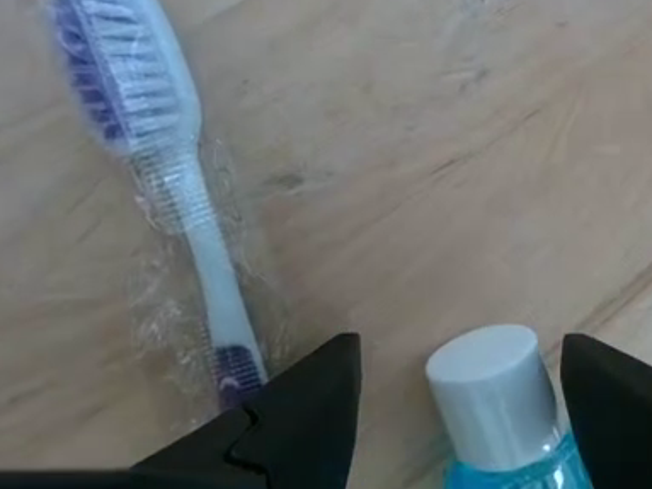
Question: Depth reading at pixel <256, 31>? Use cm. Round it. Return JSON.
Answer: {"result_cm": 9}

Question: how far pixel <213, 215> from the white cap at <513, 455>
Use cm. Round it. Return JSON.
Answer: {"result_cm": 7}

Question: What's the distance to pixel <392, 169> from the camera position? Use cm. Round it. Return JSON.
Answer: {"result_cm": 10}

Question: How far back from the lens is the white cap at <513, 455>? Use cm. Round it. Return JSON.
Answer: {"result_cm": 9}

